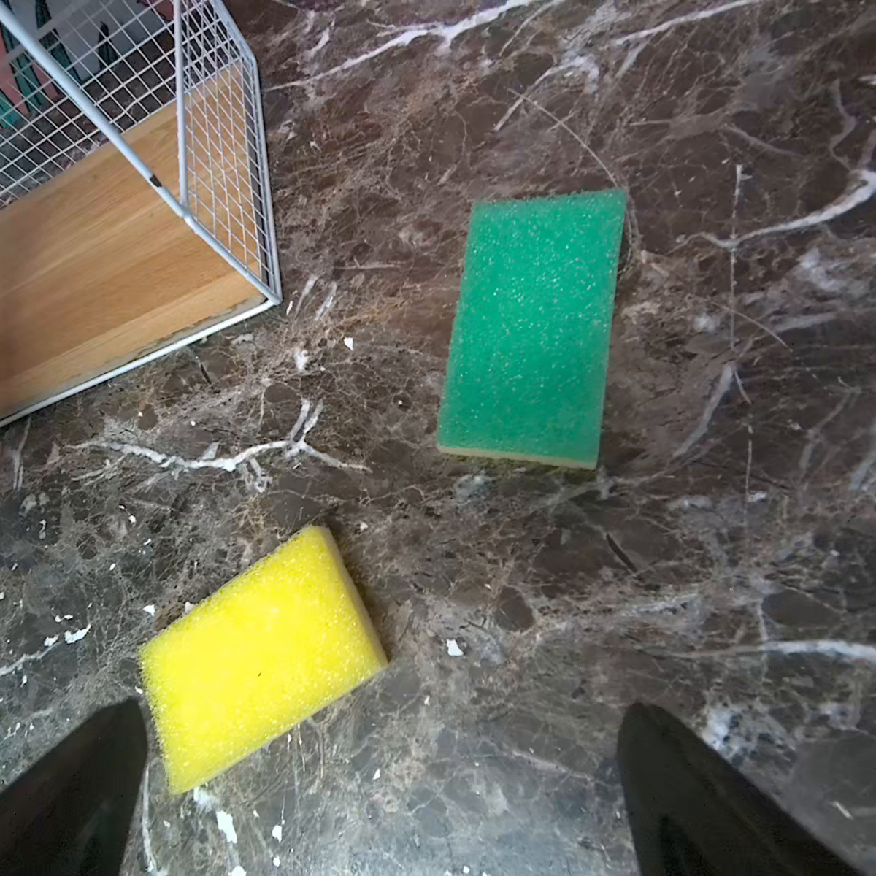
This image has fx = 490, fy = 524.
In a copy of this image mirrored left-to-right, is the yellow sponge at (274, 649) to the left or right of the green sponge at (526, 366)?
right

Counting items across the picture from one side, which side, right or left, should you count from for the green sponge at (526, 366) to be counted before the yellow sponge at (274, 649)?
right

